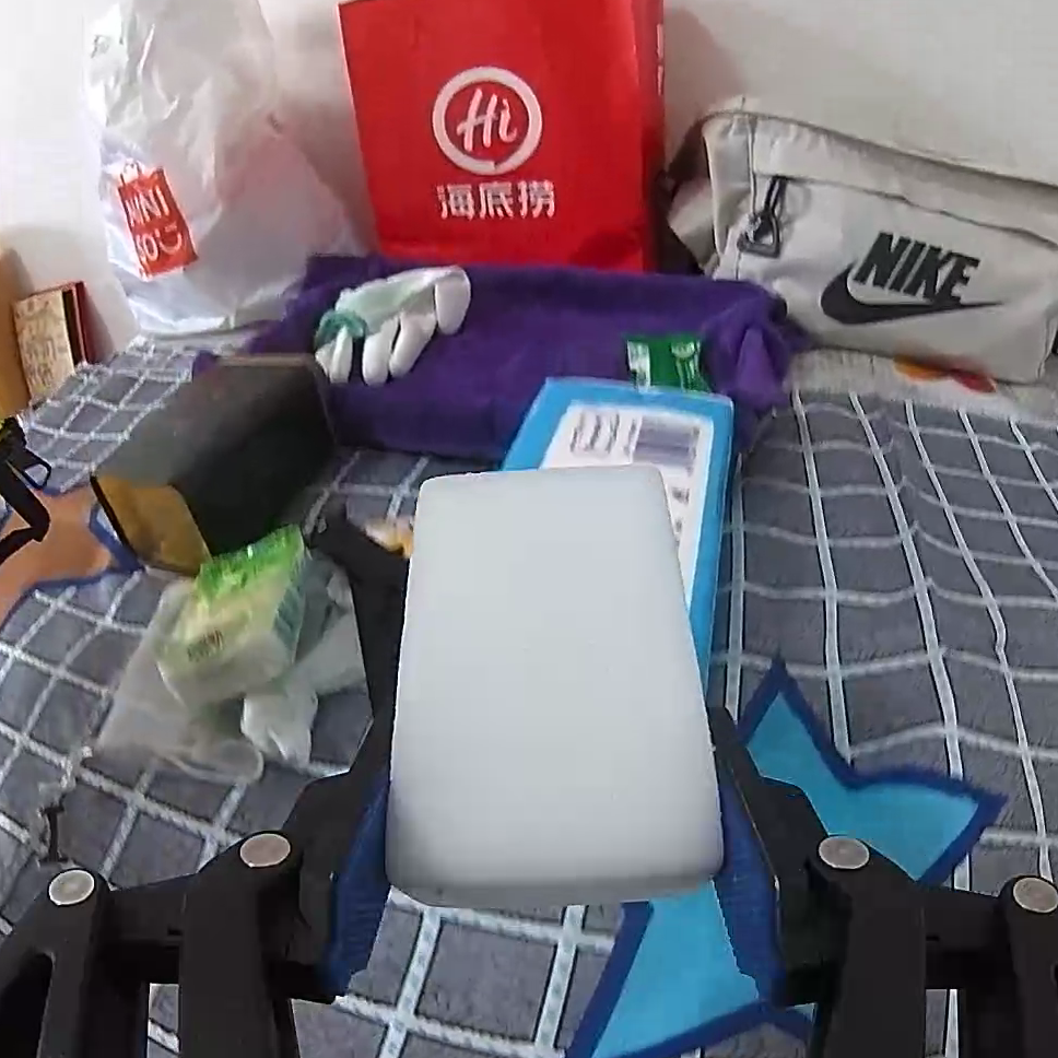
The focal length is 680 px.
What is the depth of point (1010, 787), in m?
0.197
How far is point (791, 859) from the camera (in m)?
0.075
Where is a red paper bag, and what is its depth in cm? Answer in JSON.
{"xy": [507, 100], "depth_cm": 40.9}
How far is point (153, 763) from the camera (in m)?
0.226
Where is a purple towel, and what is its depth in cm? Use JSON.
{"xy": [555, 321], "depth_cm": 47.8}
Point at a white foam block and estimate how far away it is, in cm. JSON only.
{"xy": [550, 761], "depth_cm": 10.3}
